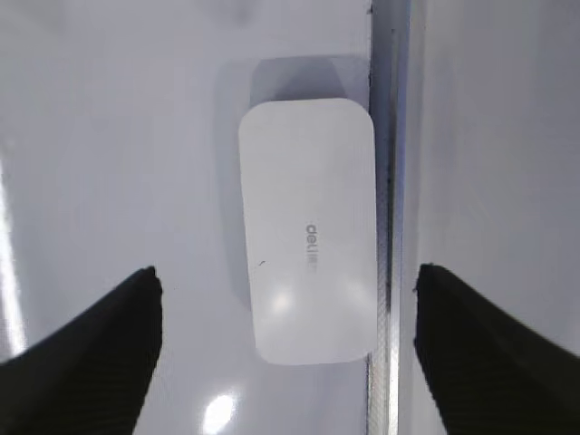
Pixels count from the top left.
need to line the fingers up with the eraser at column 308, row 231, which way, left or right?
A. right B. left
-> A
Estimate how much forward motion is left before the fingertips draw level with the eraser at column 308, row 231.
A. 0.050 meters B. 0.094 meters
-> B
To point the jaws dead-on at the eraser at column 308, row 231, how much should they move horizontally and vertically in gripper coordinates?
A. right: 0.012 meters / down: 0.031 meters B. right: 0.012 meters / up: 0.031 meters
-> A
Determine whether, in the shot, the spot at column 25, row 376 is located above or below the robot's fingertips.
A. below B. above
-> A
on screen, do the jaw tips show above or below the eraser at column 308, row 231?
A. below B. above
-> A
